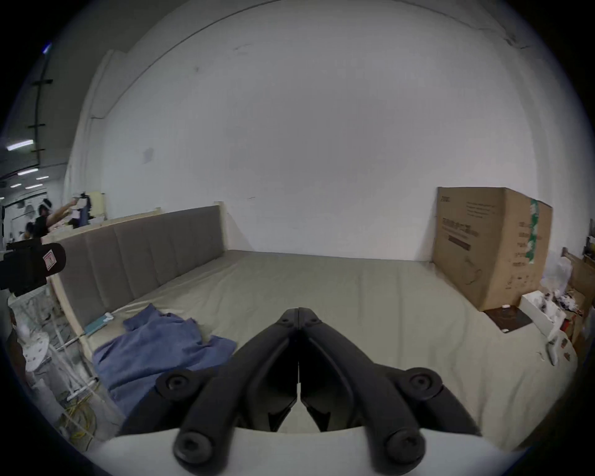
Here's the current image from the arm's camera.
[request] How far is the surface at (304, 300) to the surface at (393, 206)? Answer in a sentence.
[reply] As the crow flies, the surface at (304, 300) to the surface at (393, 206) is 77.5 centimeters.
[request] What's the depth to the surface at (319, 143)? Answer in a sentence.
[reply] From where the picture was taken, the surface at (319, 143) is about 99.3 centimeters away.
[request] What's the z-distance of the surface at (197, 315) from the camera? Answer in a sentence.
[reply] The surface at (197, 315) is at a depth of 52.8 centimeters.
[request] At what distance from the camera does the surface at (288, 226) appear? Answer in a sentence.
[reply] In camera coordinates, the surface at (288, 226) has a depth of 118.1 centimeters.
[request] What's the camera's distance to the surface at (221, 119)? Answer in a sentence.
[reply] From the viewpoint of this photo, the surface at (221, 119) is 109.7 centimeters away.
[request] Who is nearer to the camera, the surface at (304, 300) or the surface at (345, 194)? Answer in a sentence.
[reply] Looking at the surface at (304, 300) and the surface at (345, 194), what sits nearer the lens is the surface at (304, 300).
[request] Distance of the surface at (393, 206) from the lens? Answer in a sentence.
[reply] Seen from the camera, the surface at (393, 206) lies at a depth of 97.0 centimeters.
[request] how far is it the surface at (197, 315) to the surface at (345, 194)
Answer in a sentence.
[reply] Taking depth into account, the surface at (197, 315) and the surface at (345, 194) are 98.7 centimeters apart.
